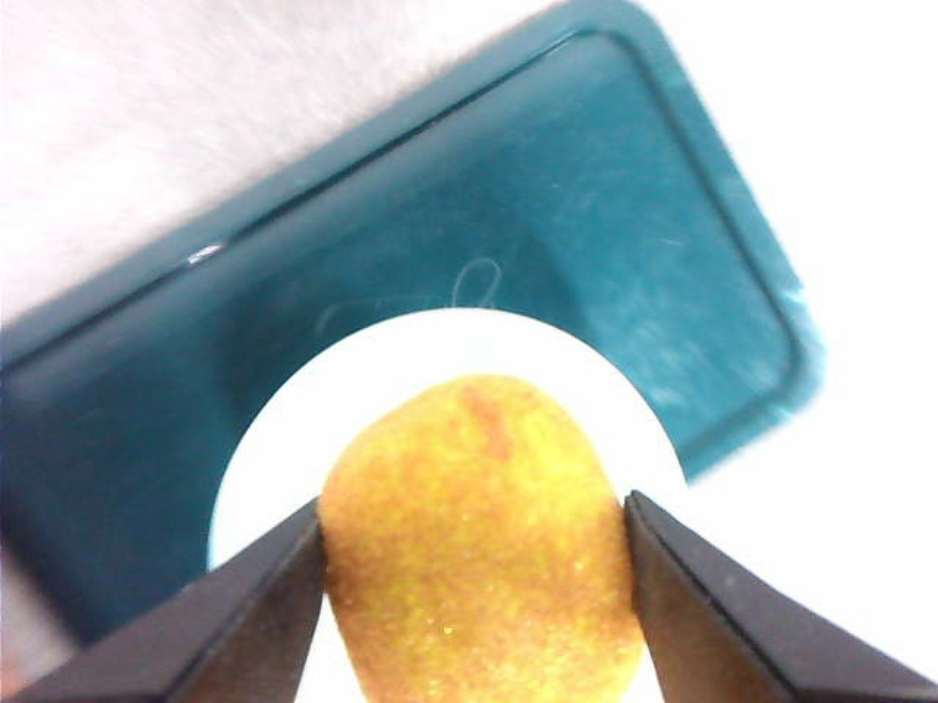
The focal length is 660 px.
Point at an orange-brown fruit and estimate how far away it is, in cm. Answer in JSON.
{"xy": [479, 571], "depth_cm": 9.8}
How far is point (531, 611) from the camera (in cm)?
9.8
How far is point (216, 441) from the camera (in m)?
0.225
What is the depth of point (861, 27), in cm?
24.6
